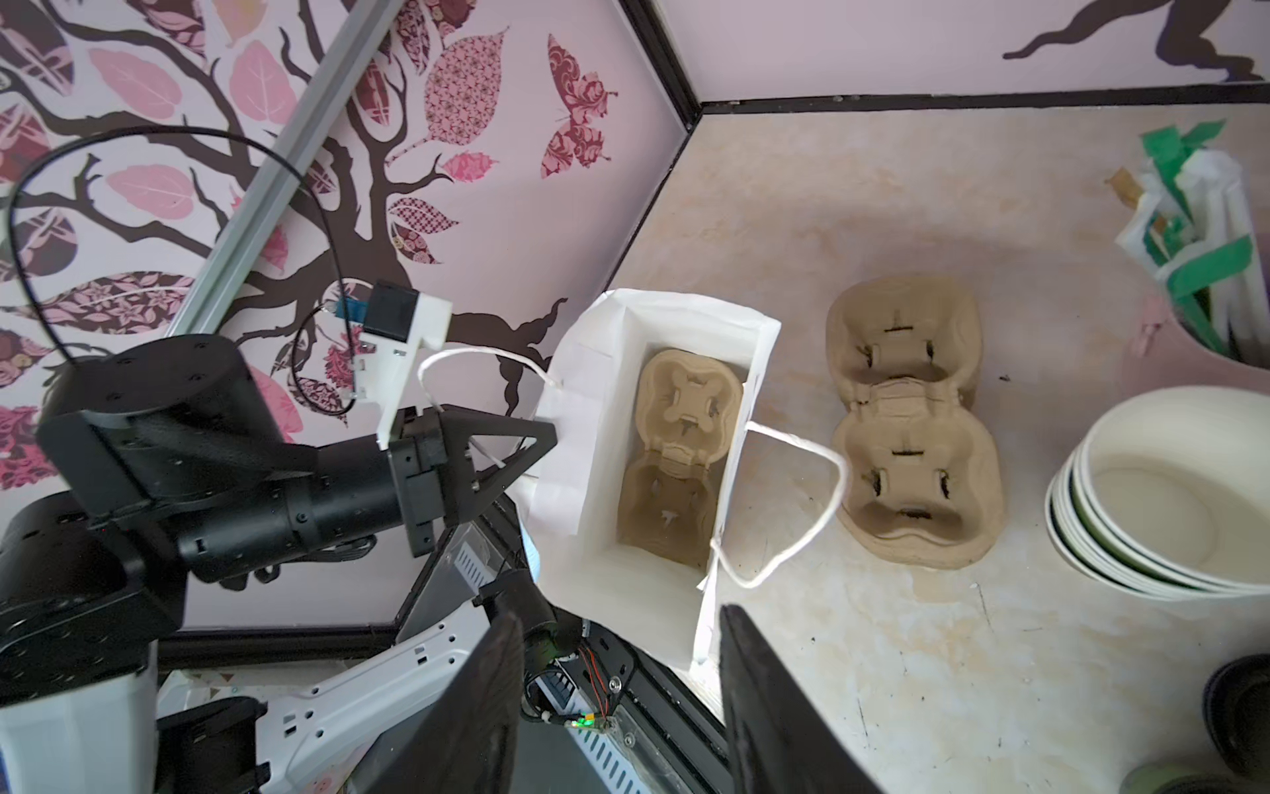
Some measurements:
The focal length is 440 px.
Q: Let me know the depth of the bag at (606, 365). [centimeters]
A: 32.9 cm
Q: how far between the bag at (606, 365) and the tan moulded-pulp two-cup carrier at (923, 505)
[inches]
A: 10.6 in
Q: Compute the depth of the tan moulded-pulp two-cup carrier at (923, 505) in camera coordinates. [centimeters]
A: 34.7 cm
